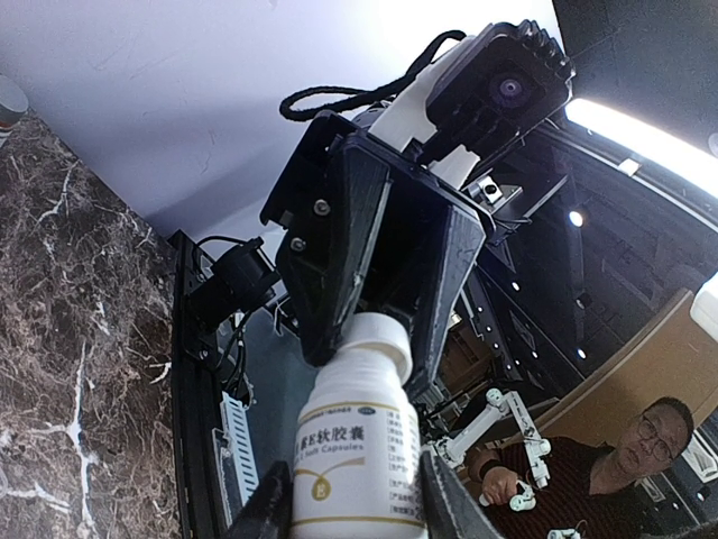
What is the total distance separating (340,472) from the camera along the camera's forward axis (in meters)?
0.08

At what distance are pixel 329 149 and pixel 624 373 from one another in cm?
241.8

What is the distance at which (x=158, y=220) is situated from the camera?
2.162 feet

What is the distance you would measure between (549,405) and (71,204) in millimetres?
2567

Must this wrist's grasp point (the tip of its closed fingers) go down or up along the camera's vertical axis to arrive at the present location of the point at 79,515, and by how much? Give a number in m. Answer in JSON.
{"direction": "down", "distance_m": 0.121}

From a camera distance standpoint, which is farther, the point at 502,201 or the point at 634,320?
the point at 634,320

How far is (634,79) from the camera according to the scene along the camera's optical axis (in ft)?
6.64

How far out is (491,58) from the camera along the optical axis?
0.361ft

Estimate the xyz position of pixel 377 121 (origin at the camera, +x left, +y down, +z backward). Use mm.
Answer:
(-12, -66, -163)

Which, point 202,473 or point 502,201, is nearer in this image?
point 202,473

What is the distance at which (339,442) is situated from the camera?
8.2cm

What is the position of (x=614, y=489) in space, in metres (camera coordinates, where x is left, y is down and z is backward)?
(-0.700, 0.575, -0.737)

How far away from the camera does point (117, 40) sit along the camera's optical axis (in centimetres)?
46.0

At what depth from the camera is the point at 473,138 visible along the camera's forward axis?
0.14m

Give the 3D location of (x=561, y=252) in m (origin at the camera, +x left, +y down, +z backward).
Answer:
(-2.459, -0.220, -4.009)

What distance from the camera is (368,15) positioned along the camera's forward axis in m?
0.57

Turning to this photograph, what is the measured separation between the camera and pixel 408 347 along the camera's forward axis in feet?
0.38

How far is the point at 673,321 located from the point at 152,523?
266.9cm

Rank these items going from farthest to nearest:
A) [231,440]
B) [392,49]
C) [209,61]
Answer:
[392,49] > [209,61] > [231,440]

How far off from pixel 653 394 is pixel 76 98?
2.63 meters

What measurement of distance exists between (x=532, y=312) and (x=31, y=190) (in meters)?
5.62

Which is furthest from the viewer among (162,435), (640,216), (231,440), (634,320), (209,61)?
(634,320)

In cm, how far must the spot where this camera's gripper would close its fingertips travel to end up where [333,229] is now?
7.8

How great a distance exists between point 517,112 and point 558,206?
14.077ft

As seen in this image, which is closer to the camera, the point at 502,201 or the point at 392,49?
the point at 392,49

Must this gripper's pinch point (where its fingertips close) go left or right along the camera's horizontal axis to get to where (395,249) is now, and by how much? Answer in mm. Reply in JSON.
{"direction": "right", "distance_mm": 19}

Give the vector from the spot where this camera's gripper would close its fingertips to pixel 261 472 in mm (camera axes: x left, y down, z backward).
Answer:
(112, 197, -337)
